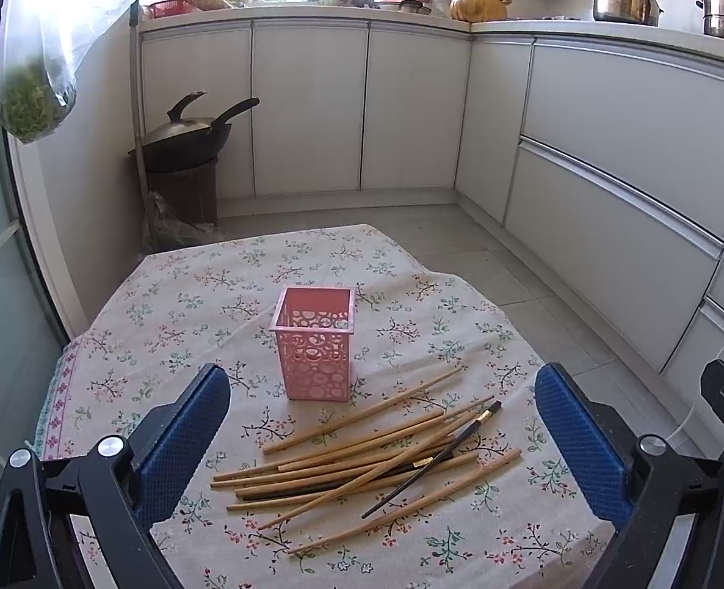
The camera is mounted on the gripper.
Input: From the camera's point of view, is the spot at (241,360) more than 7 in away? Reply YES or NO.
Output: YES
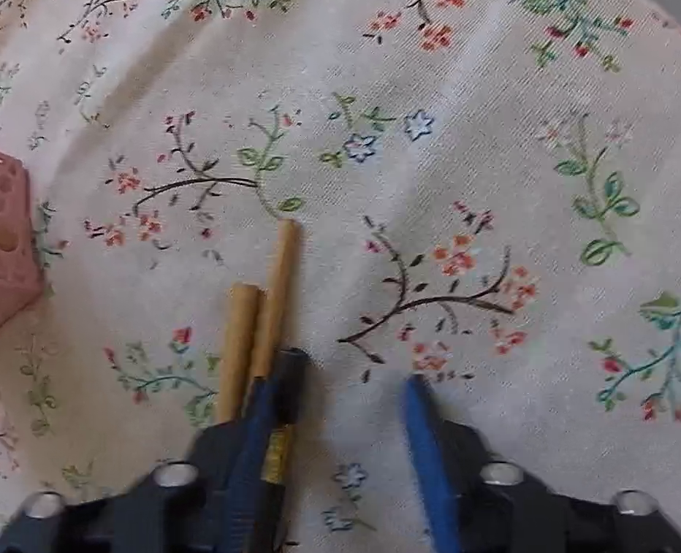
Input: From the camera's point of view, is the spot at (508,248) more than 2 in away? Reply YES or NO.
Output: YES
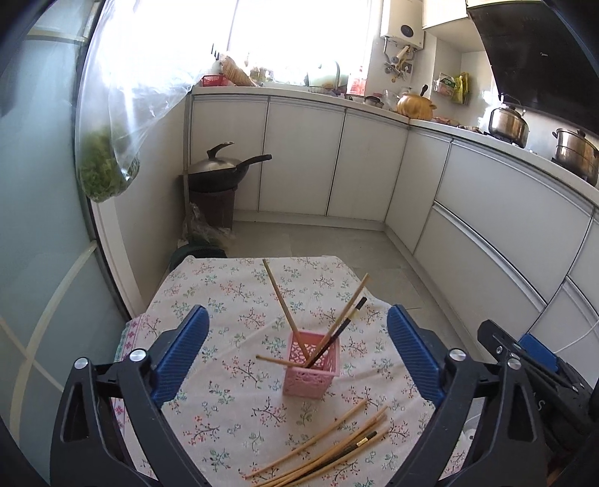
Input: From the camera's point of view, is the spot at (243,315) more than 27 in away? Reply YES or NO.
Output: NO
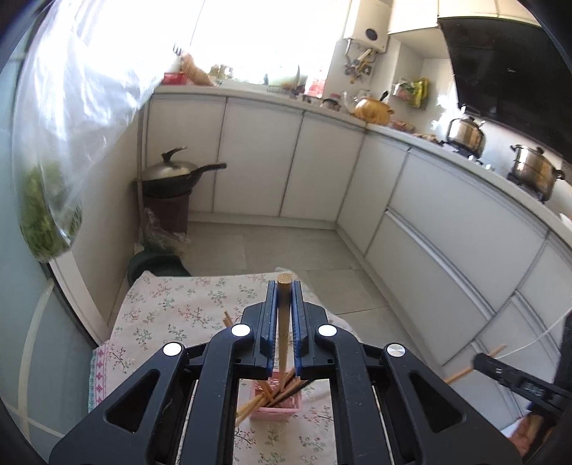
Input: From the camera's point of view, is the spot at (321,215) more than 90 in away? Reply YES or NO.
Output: NO
